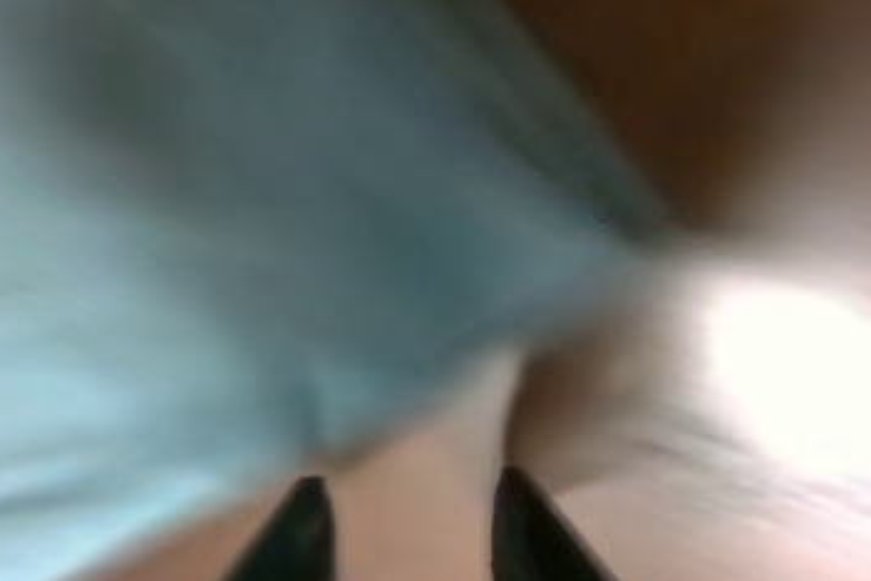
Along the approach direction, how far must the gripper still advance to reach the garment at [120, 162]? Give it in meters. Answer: 0.008 meters.
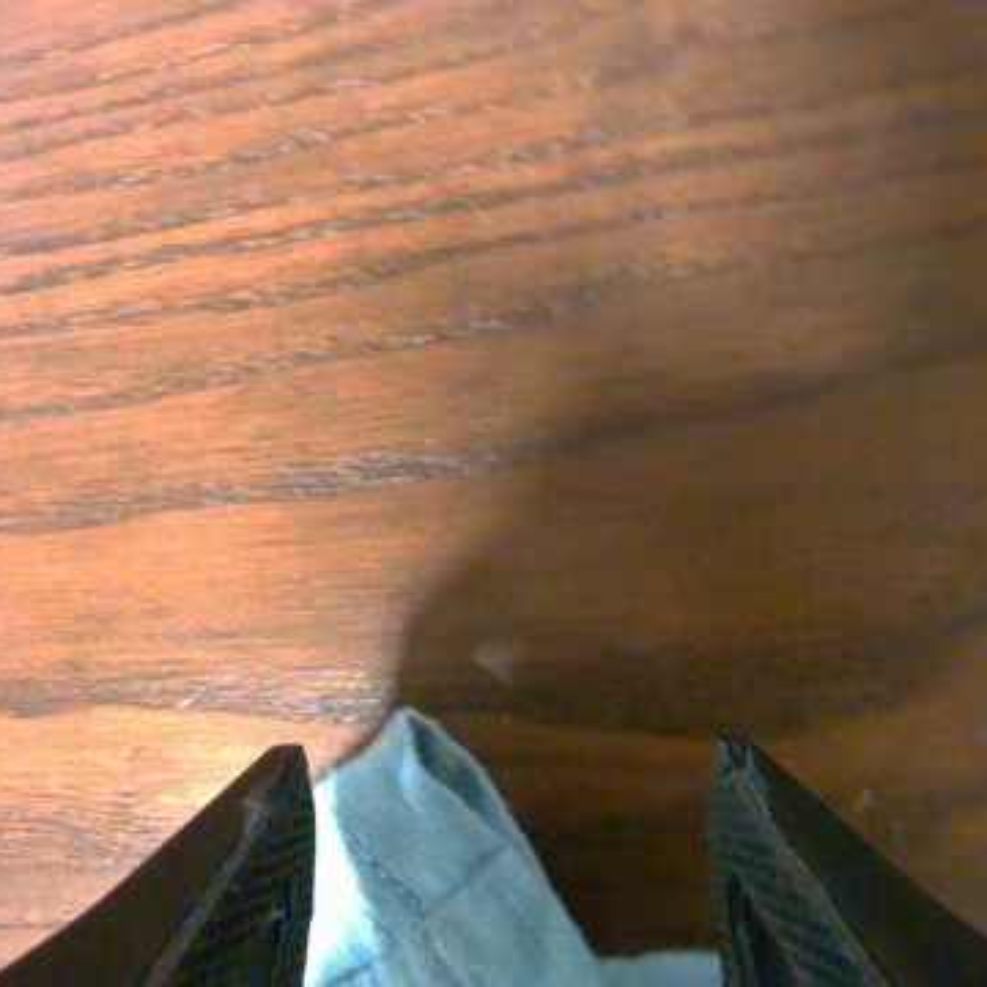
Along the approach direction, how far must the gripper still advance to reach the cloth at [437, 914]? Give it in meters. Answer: 0.005 meters.
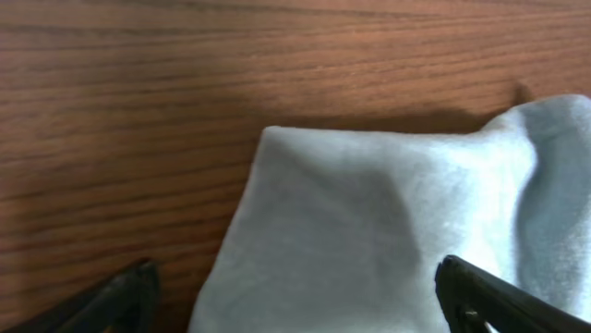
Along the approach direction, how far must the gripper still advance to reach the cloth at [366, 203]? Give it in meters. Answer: 0.029 meters.
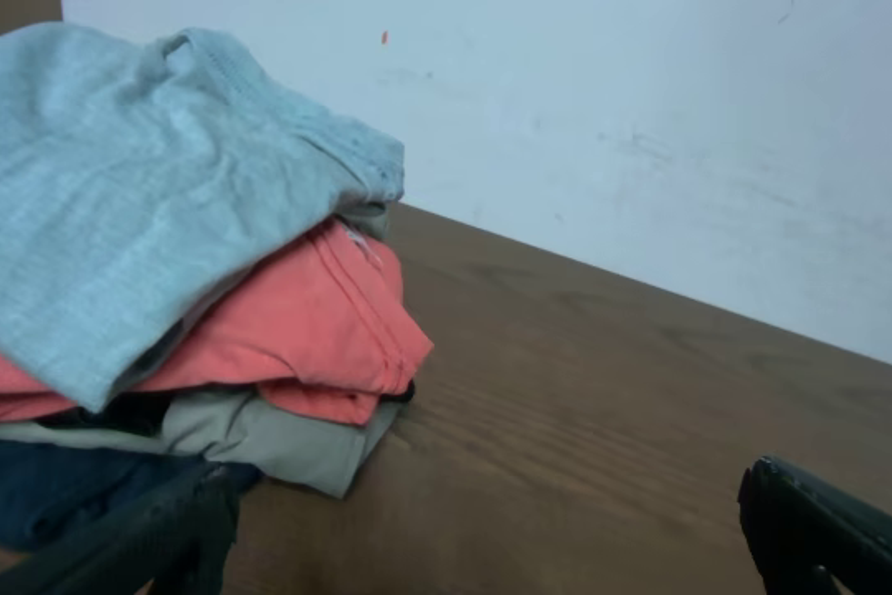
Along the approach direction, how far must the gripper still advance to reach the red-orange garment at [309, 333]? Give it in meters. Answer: 0.137 meters.
